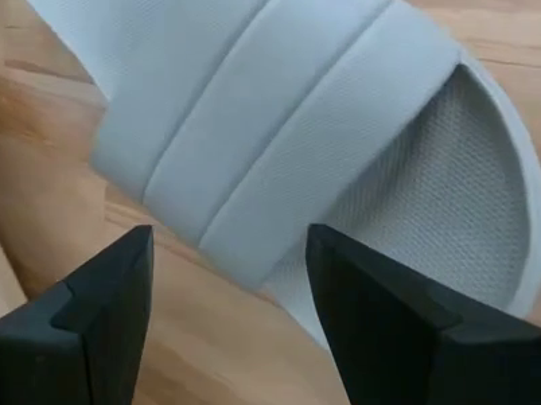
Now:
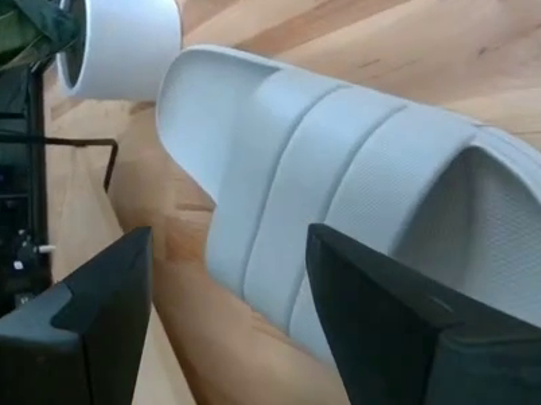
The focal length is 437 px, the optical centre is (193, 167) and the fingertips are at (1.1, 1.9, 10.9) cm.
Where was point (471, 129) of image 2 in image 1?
[457, 45]
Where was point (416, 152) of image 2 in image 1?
[412, 64]
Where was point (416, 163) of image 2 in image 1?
[413, 76]
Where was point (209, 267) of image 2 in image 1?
[95, 162]
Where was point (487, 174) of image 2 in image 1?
[455, 98]
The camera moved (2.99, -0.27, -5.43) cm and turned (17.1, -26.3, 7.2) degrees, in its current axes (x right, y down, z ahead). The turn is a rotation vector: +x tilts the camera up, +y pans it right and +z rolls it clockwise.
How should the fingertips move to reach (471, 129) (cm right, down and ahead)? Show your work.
In image 1: (457, 45)
Lens distortion: small
Corrected for the turn = (457, 45) rotated by (-17.1, 26.3, -7.2) degrees = (812, 89)
Parallax in x = 812 - 471 = 341 px
Pixels from centre = 812 - 193 = 619 px
Depth = (focal length * move right - pixels from centre * move ahead) / parallax = (437 * 2.99 - 619 * (-5.43)) / 341 = (1306.63 - (-3361.17)) / 341 = 4667.8 / 341 = 13.7 cm
Right of the camera = (x - centre x) * depth / focal length = (471 - 193) * 13.7 / 437 = 8.7 cm
Down from the camera = (y - centre y) * depth / focal length = (129 - 167) * 13.7 / 437 = -1.2 cm
Offset = (right, down, depth) - fingertips = (8.7, -1.2, 13.7) - (1.1, 1.9, 10.9) = (7.6, -3.1, 2.8) cm
Between the fingers? no
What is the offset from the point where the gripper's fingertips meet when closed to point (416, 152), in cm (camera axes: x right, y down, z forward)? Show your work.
In image 1: (412, 64)
Lens distortion: small
Corrected for the turn = (412, 64) rotated by (-17.1, 26.3, -7.2) degrees = (733, 129)
Parallax in x = 733 - 416 = 317 px
Pixels from centre = 733 - 193 = 540 px
Depth = (focal length * move right - pixels from centre * move ahead) / parallax = (437 * 2.99 - 540 * (-5.43)) / 317 = (1306.63 - (-2932.2)) / 317 = 4238.83 / 317 = 13.4 cm
Right of the camera = (x - centre x) * depth / focal length = (416 - 193) * 13.4 / 437 = 6.8 cm
Down from the camera = (y - centre y) * depth / focal length = (152 - 167) * 13.4 / 437 = -0.5 cm
Offset = (right, down, depth) - fingertips = (6.8, -0.5, 13.4) - (1.1, 1.9, 10.9) = (5.7, -2.4, 2.5) cm
Between the fingers? no
